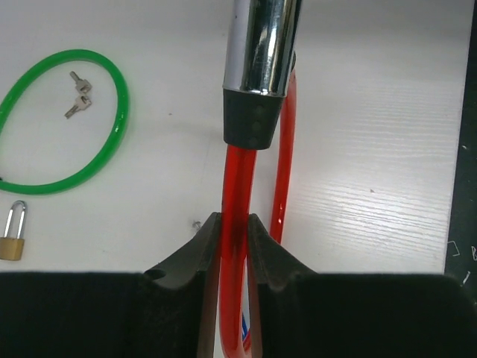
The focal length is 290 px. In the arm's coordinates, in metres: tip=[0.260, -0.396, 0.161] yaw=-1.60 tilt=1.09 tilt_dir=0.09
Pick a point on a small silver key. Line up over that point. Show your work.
Small silver key: pixel (82, 102)
Where the gripper would land: (233, 219)
Error right in the picture ~ -0.232 m
Error up in the picture ~ 0.160 m
Picture right, in the arm's axes = (cos(yaw), sin(yaw)) = (cos(-1.60), sin(-1.60)) = (-0.029, -1.000)
Picture up, in the arm's axes = (-sin(yaw), cos(yaw)) = (1.000, -0.029)
Move = error right * picture right + error up * picture up = -0.232 * (-0.029, -1.000) + 0.160 * (1.000, -0.029) = (0.167, 0.227) m
Goal = tip + move = (0.260, -0.396) + (0.167, 0.227) = (0.427, -0.169) m
Length of the move = sqrt(0.167**2 + 0.227**2) = 0.282 m
Lined up before the move (within 0.02 m)? 0.282 >= 0.02, so no
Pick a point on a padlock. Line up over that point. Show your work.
Padlock: pixel (13, 246)
Where the gripper would land: (233, 219)
Error right in the picture ~ -0.312 m
Error up in the picture ~ -0.017 m
Picture right, in the arm's axes = (cos(yaw), sin(yaw)) = (cos(-1.60), sin(-1.60)) = (-0.029, -1.000)
Picture up, in the arm's axes = (-sin(yaw), cos(yaw)) = (1.000, -0.029)
Move = error right * picture right + error up * picture up = -0.312 * (-0.029, -1.000) + (-0.017) * (1.000, -0.029) = (-0.008, 0.312) m
Goal = tip + move = (0.260, -0.396) + (-0.008, 0.312) = (0.252, -0.084) m
Length of the move = sqrt((-0.008)**2 + 0.312**2) = 0.312 m
Lined up before the move (within 0.02 m)? 0.312 >= 0.02, so no
